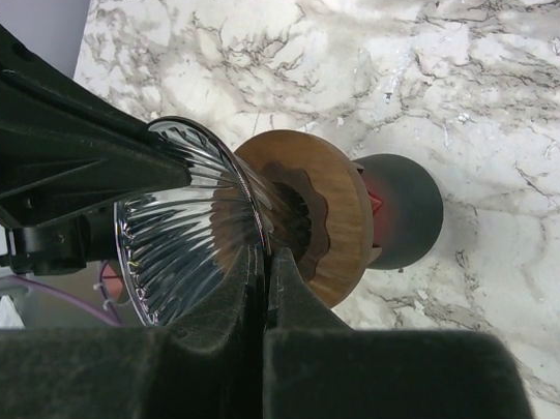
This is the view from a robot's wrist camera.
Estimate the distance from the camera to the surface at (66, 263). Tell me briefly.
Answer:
Somewhere near 17.4 inches.
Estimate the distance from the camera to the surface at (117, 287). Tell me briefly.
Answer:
Estimated at 22.5 inches.
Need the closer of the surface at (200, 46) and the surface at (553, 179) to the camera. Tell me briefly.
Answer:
The surface at (553, 179) is in front.
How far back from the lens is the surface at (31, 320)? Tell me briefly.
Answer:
I'd estimate 29.8 inches.
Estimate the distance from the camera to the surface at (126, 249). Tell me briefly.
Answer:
8.5 inches or so.
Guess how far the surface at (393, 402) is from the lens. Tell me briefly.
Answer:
Roughly 1.1 inches.
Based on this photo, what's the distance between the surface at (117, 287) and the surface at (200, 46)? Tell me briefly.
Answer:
Around 13.6 inches.
